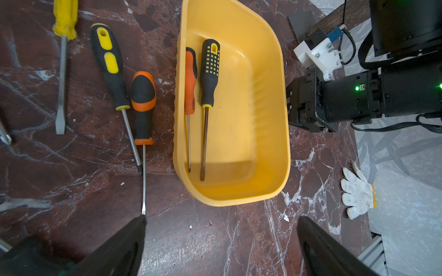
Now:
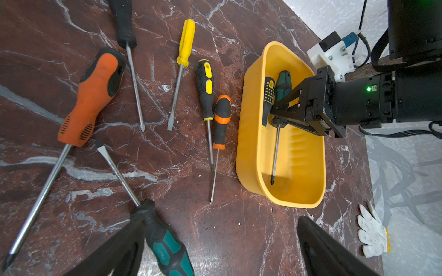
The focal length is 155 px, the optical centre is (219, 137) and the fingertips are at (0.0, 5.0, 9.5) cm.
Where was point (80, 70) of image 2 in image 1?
out of view
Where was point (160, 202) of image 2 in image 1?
[60, 232]
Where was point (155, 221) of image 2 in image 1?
[39, 265]
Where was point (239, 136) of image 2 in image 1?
[174, 123]
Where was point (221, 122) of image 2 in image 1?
[139, 109]
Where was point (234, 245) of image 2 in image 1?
[186, 252]
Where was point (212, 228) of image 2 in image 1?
[151, 241]
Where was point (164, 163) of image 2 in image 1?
[58, 179]
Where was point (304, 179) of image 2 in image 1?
[268, 160]
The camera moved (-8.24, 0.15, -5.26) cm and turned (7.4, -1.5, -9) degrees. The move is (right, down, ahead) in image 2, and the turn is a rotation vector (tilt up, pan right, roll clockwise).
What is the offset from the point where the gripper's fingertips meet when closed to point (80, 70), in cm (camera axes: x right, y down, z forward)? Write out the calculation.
In image 1: out of view, so can't triangulate
Depth ≈ 16.8 cm
Right of the camera ≈ -15.1 cm
Down from the camera ≈ -6.8 cm
From the fingertips = (right, down, depth) - fingertips = (-15.1, -6.8, 16.8) - (0.0, 5.0, 9.5) = (-15.1, -11.8, 7.3) cm
Is that point where the fingertips would close? no
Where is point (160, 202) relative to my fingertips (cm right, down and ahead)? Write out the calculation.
In image 1: (60, 232)
Lens distortion: small
Without the rotation = (60, 232) rotated by (-7.4, 1.5, 9) degrees = (41, 230)
Parallax in x = 41 - 160 = -119 px
Pixels from centre = 41 - 219 = -178 px
Depth = (focal length · move right - pixels from centre · move ahead) / parallax = (155 · (-8.24) - (-178) · (-5.26)) / (-119) = (-1277.2 - 936.28) / (-119) = -2213.48 / (-119) = 18.6 cm
Right of the camera ≈ -7.2 cm
Down from the camera ≈ 7.4 cm
From the fingertips = (right, down, depth) - fingertips = (-7.2, 7.4, 18.6) - (0.0, 5.0, 9.5) = (-7.2, 2.4, 9.1) cm
Is that point where the fingertips would close? no
